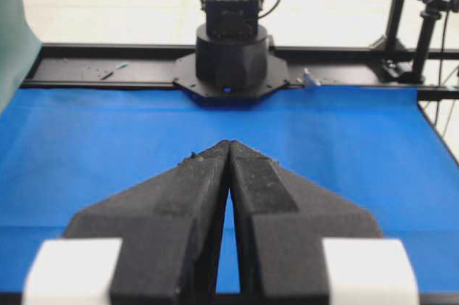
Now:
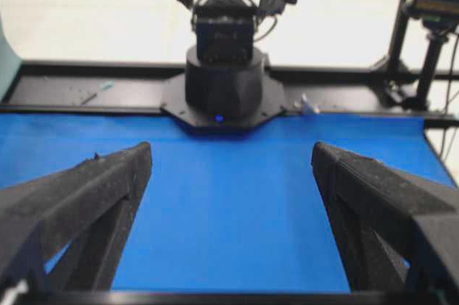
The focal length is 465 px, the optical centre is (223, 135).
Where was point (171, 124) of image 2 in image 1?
[182, 96]
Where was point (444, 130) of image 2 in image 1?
[438, 102]
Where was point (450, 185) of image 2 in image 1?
[441, 146]
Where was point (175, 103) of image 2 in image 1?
[186, 78]
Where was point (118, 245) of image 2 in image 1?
on the gripper
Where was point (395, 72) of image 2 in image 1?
[393, 51]
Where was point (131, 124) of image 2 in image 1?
[146, 97]
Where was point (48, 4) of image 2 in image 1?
[58, 4]
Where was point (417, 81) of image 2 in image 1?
[412, 59]
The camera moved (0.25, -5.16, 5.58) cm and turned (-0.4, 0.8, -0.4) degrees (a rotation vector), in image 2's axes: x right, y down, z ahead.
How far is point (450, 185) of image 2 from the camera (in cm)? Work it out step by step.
In image 1: (441, 146)
Lens distortion: small
Without the rotation = (441, 146) rotated by (0.4, -0.8, 0.4) degrees = (433, 144)
Parallax in y = 144 - 185 = -41 px
Pixels from centre = 144 - 135 = 9 px
Depth = (focal length * move down - pixels from centre * move ahead) / parallax = (465 * (-5.16) - 9 * 5.58) / (-41) = (-2399.4 - 50.22) / (-41) = -2449.62 / (-41) = 59.7 cm
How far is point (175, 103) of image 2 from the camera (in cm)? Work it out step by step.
In image 1: (186, 78)
Lens distortion: small
Without the rotation = (186, 78) rotated by (0.4, -0.8, 0.4) degrees = (180, 74)
Parallax in y = 74 - 103 = -29 px
Pixels from centre = 74 - 135 = -61 px
Depth = (focal length * move down - pixels from centre * move ahead) / parallax = (465 * (-5.16) - (-61) * 5.58) / (-29) = (-2399.4 - (-340.38)) / (-29) = -2059.02 / (-29) = 71.0 cm
